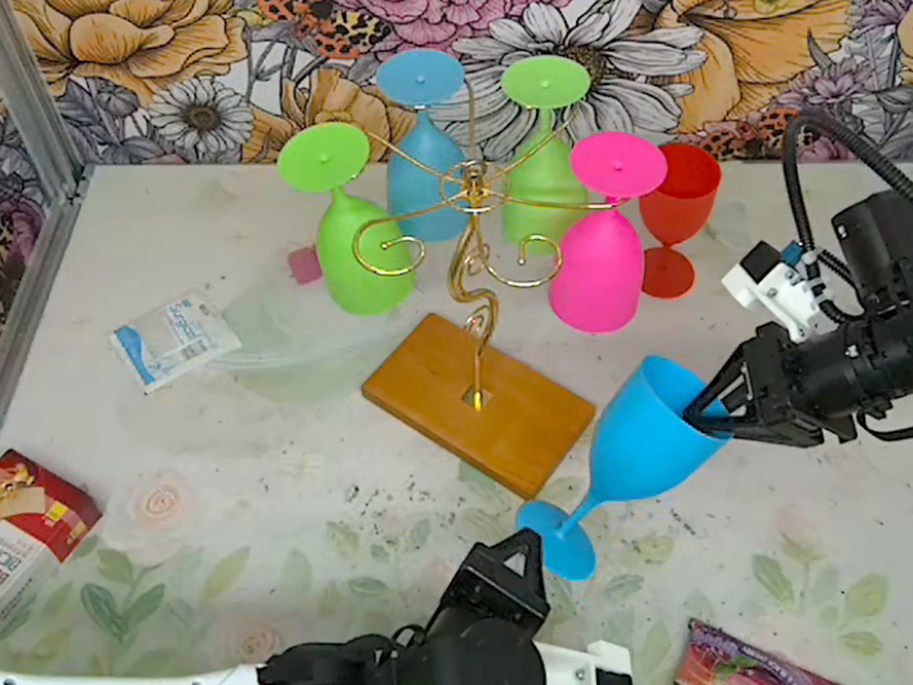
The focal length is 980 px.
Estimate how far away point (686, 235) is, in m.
1.07
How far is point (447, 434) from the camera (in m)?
0.98
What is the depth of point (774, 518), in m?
0.95
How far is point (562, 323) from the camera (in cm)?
87.1
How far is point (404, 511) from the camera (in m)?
0.95
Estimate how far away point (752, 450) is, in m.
1.00
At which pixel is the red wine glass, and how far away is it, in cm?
(681, 208), 104.2 cm
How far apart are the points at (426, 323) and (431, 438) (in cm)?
13.9
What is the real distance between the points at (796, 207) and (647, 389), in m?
0.18
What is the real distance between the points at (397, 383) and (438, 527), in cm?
16.3
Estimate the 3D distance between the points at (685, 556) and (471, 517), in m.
0.20
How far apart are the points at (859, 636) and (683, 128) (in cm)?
63.4
